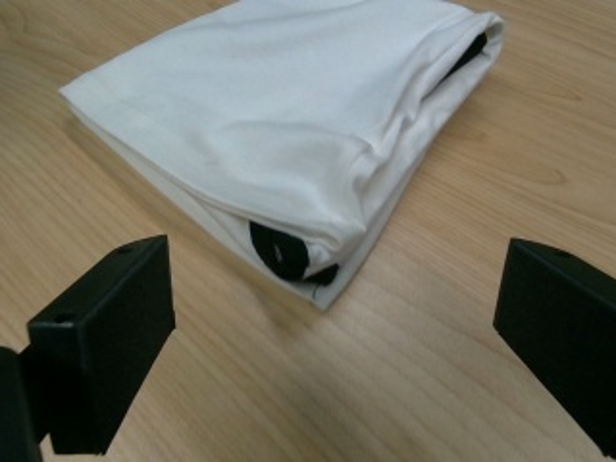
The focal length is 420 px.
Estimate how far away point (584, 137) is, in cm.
21.0
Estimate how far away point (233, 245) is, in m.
0.17
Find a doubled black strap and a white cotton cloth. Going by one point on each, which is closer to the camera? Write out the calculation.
Doubled black strap: at (280, 247), depth: about 14.7 cm
White cotton cloth: at (274, 110), depth: about 20.0 cm
Depths: 14.7 < 20.0
Closer to the camera: doubled black strap
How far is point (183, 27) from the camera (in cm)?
23.3
